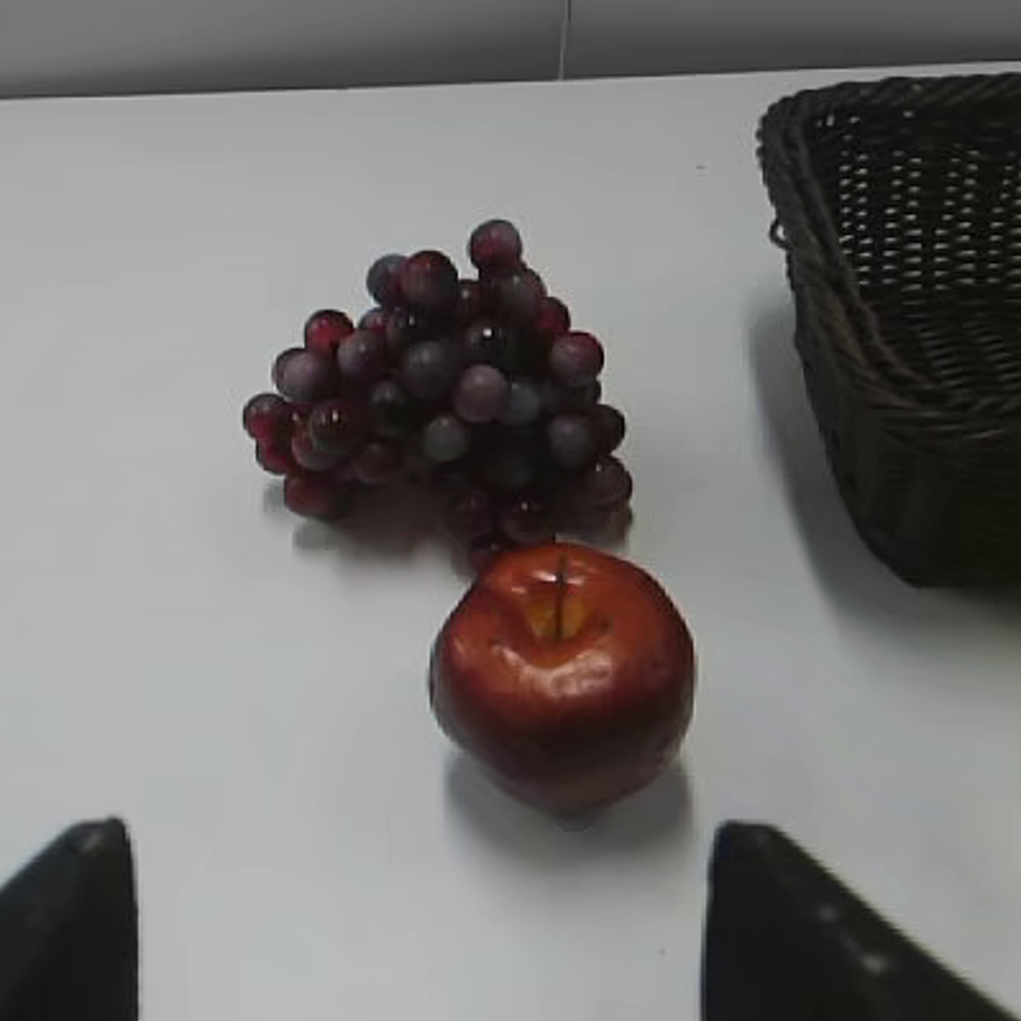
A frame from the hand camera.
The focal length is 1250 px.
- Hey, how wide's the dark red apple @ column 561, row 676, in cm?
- 7 centimetres
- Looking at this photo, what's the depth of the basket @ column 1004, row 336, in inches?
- 20 inches
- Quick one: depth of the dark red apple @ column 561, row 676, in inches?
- 13 inches
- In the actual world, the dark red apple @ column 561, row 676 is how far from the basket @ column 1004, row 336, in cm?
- 29 centimetres
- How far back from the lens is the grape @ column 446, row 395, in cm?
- 43 centimetres
